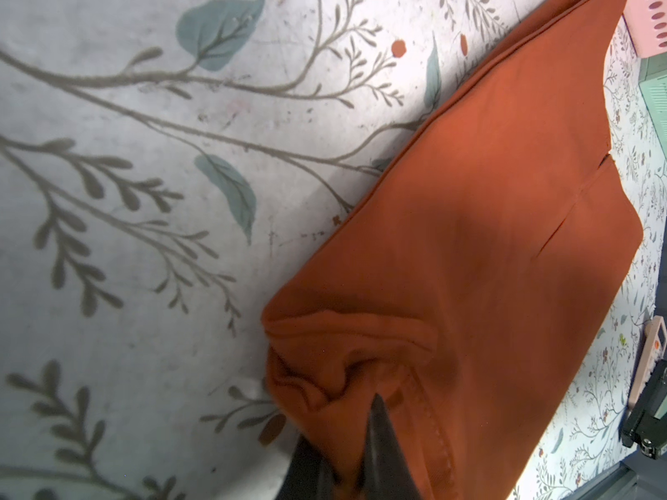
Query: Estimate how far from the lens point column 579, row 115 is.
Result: Around 201 millimetres.
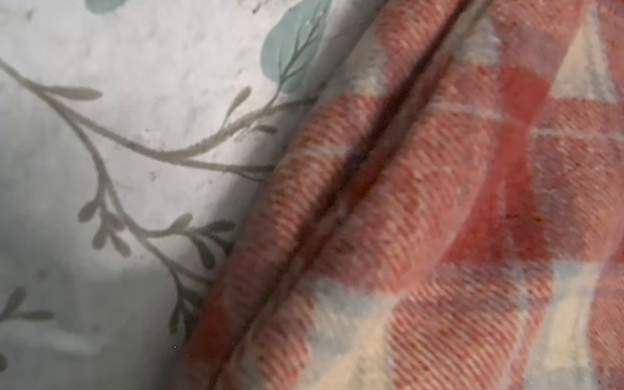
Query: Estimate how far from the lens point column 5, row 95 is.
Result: Around 72 millimetres.
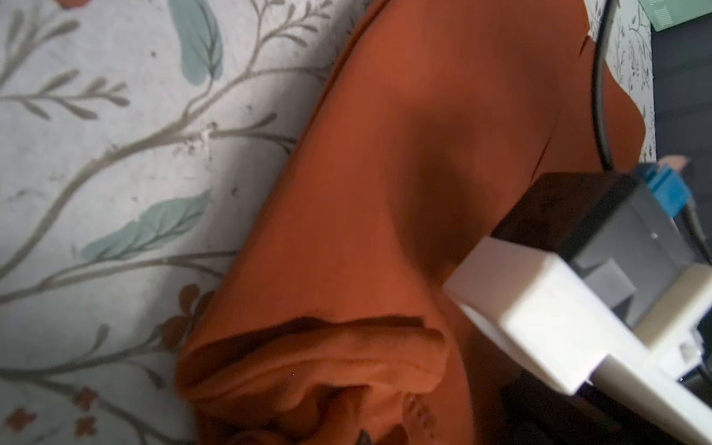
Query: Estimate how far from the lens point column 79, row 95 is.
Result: Around 65 millimetres.
